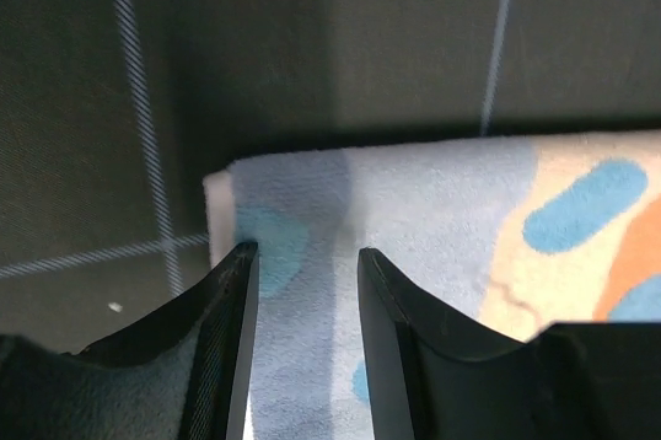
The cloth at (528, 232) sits 8.4 centimeters from the gripper's fingertips.
